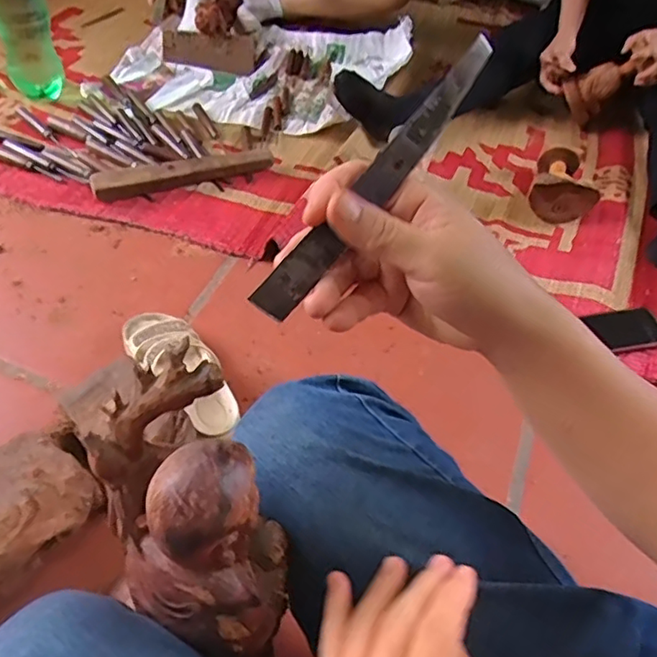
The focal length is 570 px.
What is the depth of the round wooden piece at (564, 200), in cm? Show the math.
Edge pixels: (529, 204), (600, 196)
True span ≈ 13.4 cm
Span in pixels = √((600 − 529)² + (204 − 196)²) = 71 px
Distance from the camera = focal length × true span ÷ span in pixels = 570 × 13.4 ÷ 71 = 107.6 cm
